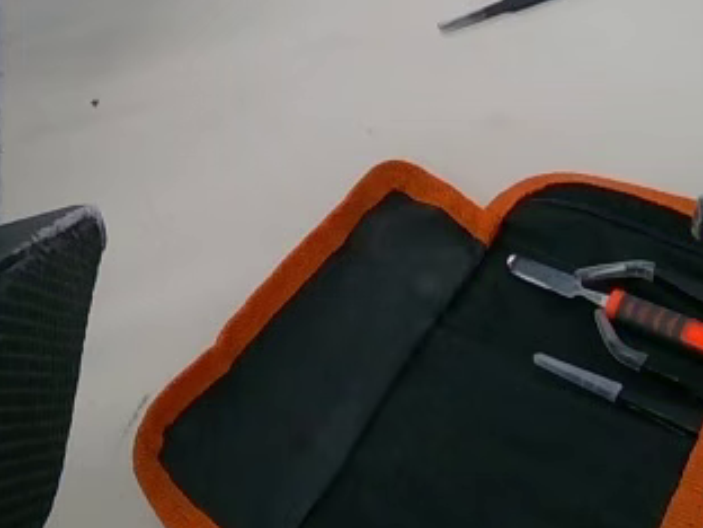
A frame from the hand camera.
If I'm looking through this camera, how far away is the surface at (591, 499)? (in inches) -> 9.4 in
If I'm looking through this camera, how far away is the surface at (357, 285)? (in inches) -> 11.4 in
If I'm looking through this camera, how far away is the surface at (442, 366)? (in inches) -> 10.6 in
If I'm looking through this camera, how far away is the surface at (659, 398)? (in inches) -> 10.0 in
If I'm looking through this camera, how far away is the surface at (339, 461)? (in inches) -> 10.0 in
